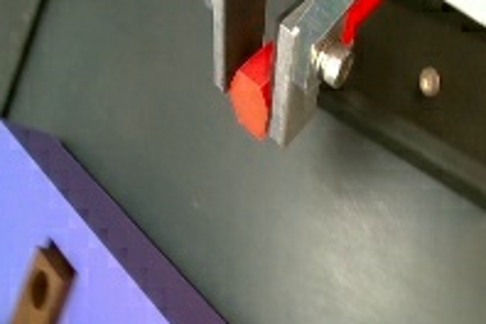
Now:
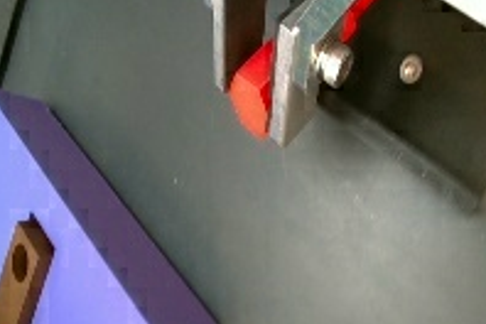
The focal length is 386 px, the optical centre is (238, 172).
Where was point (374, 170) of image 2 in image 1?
[396, 178]
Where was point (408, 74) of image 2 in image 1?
[427, 87]
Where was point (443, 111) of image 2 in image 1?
[460, 118]
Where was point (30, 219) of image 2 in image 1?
[48, 243]
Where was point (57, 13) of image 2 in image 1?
[68, 49]
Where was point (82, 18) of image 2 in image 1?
[95, 53]
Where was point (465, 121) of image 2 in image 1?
[481, 125]
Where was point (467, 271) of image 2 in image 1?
out of view
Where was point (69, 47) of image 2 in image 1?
[81, 81]
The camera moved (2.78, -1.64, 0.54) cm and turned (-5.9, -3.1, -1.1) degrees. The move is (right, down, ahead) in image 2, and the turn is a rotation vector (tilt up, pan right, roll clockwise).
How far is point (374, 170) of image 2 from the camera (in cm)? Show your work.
In image 1: (396, 178)
Lens distortion: small
Without the rotation = (396, 178) rotated by (5.9, 3.1, 1.1) degrees = (422, 141)
Shift in x = 422 − 374 = 48 px
Pixels from centre = 422 − 238 = 184 px
Depth = (focal length × move right − pixels from centre × move ahead) / shift = (386 × 2.78 − 184 × 0.54) / 48 = (1073.08 − 99.36) / 48 = 973.72 / 48 = 20.3 cm
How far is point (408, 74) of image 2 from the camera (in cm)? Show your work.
In image 1: (427, 87)
Lens distortion: small, but non-square pixels can throw off triangulation
Depth by eye ≈ 18.1 cm
